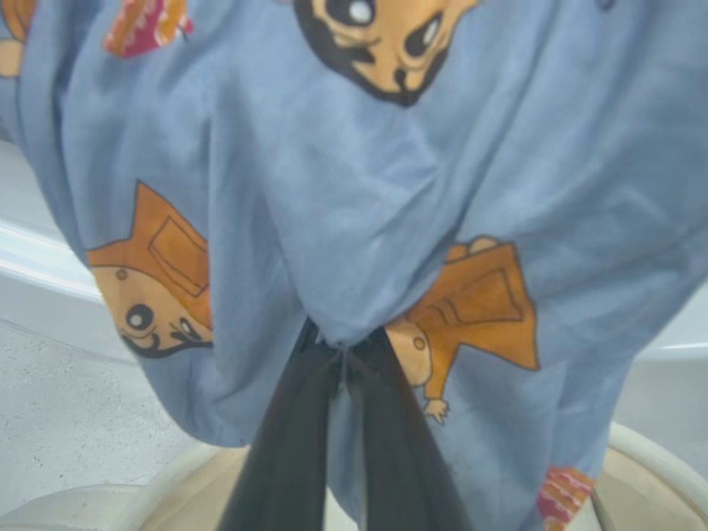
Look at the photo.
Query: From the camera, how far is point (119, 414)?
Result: roughly 347 millimeters
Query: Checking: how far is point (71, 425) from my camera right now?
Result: roughly 345 millimeters
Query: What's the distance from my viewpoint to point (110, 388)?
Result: roughly 359 millimeters
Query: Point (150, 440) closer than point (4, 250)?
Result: nope
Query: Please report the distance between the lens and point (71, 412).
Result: roughly 350 millimeters
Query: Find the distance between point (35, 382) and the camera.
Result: roughly 364 millimeters
